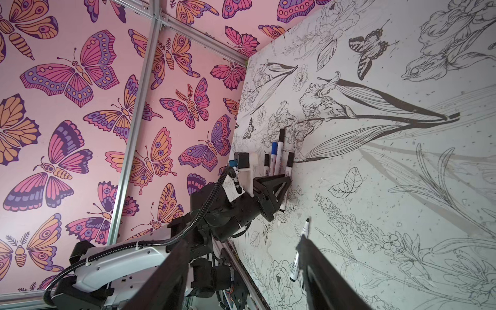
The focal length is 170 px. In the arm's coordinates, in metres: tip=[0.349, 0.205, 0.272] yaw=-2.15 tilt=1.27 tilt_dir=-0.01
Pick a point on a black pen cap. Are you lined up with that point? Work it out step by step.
Black pen cap: pixel (283, 131)
Going straight down, the gripper lands at: (426, 246)
Gap right in the picture ≈ -0.200 m
Gap up in the picture ≈ 0.260 m
Picture right, in the arm's axes = (cos(yaw), sin(yaw)) = (cos(-2.15), sin(-2.15)) = (-0.547, -0.837)
Picture up, in the arm's axes = (-sin(yaw), cos(yaw)) = (0.837, -0.547)
Move = gap right × picture right + gap up × picture up = -0.200 × (-0.547, -0.837) + 0.260 × (0.837, -0.547) = (0.327, 0.025) m
Goal = tip + move = (0.349, 0.205) + (0.327, 0.025) = (0.676, 0.230) m
Distance to move = √(0.327² + 0.025²) = 0.328 m
Lined up (within 0.02 m)? 0.328 ≥ 0.02, so no
